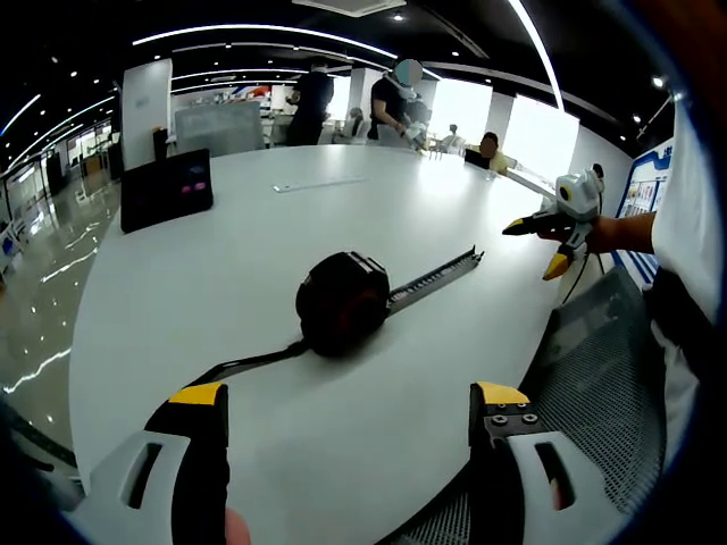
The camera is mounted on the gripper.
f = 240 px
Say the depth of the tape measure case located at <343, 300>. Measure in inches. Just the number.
7.2
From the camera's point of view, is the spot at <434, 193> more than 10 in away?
Yes.
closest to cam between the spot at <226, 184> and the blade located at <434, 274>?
blade located at <434, 274>
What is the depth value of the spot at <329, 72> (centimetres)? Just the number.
484.2
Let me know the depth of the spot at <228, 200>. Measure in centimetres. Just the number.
48.1
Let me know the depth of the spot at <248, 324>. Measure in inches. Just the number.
9.4
